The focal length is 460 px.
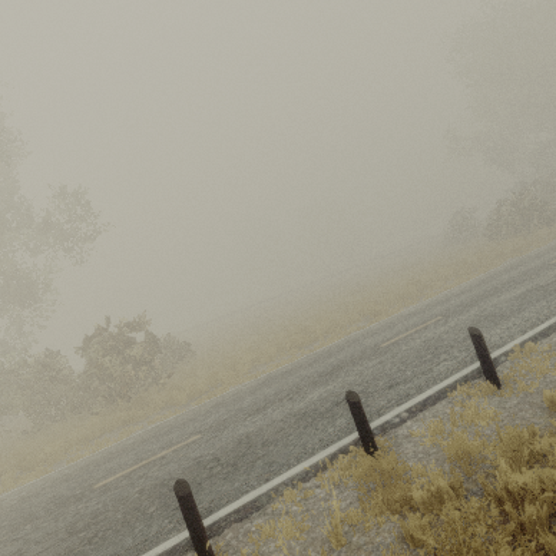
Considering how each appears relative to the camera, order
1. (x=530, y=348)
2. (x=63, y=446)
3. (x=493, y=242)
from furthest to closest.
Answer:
(x=493, y=242) → (x=63, y=446) → (x=530, y=348)

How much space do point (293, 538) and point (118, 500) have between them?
3.85 meters

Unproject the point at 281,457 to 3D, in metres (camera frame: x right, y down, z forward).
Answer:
(0.05, 2.89, 7.40)

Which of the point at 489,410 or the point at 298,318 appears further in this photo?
the point at 298,318

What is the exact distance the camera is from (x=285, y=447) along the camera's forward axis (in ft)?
25.3

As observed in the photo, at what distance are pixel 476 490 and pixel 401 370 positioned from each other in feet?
14.8

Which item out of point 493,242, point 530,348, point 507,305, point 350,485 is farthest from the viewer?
point 493,242

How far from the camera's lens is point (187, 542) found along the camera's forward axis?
19.6 feet

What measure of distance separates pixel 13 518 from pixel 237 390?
616 centimetres

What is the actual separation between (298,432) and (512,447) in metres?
4.01

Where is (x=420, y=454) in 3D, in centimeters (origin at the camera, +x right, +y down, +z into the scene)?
(195, 243, 633)

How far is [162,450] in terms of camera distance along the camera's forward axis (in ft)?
32.2

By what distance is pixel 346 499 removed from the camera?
5881mm

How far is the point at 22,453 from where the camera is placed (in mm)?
13817

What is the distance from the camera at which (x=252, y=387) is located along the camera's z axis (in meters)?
13.0

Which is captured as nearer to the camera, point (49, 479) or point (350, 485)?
point (350, 485)

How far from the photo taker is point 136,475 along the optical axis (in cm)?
883

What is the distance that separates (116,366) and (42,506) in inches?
365

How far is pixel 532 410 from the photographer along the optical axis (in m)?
6.44

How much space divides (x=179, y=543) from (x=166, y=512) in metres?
0.97

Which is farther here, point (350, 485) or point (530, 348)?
point (530, 348)

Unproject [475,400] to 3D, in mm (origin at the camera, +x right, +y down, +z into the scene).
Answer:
(3166, 1980, 7437)

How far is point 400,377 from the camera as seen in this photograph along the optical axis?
30.1 ft
